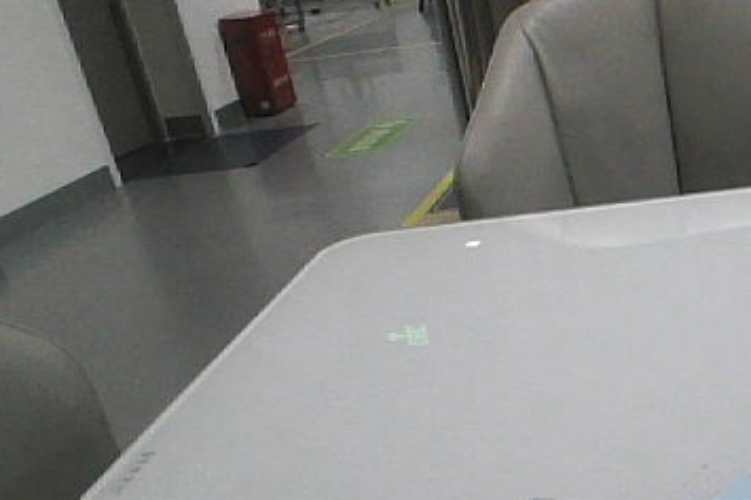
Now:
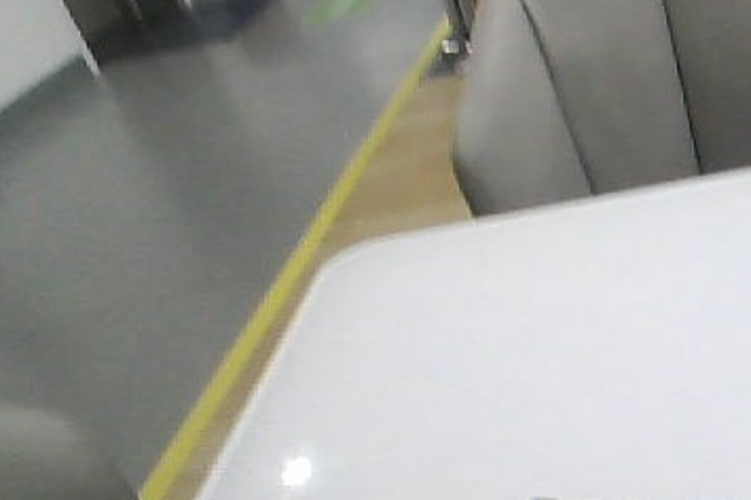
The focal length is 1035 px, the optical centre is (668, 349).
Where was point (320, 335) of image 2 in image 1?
[311, 288]
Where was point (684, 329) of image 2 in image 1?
[655, 285]
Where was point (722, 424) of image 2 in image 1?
[682, 343]
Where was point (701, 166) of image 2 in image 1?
hidden
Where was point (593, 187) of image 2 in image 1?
hidden
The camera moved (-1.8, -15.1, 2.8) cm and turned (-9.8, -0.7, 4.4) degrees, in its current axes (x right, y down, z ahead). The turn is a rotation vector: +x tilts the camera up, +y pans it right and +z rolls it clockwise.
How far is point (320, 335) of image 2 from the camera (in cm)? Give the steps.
In image 1: (311, 288)
Lens distortion: small
Without the rotation = (311, 288) rotated by (9.8, 0.7, -4.4) degrees = (307, 136)
Disparity in y = 136 - 335 = -199 px
Pixels from centre = 136 - 349 = -213 px
Depth = (focal length * move down - pixels from centre * move ahead) / disparity = (1035 * (-15.1) - (-213) * 2.8) / (-199) = (-15628.5 - (-596.4)) / (-199) = -15032.1 / (-199) = 75.5 cm
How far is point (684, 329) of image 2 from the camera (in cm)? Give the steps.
In image 1: (655, 285)
Lens distortion: small
Without the rotation = (655, 285) rotated by (9.8, 0.7, -4.4) degrees = (656, 105)
Disparity in y = 105 - 329 = -224 px
Pixels from centre = 105 - 349 = -244 px
Depth = (focal length * move down - pixels from centre * move ahead) / disparity = (1035 * (-15.1) - (-244) * 2.8) / (-224) = (-15628.5 - (-683.2)) / (-224) = -14945.3 / (-224) = 66.7 cm
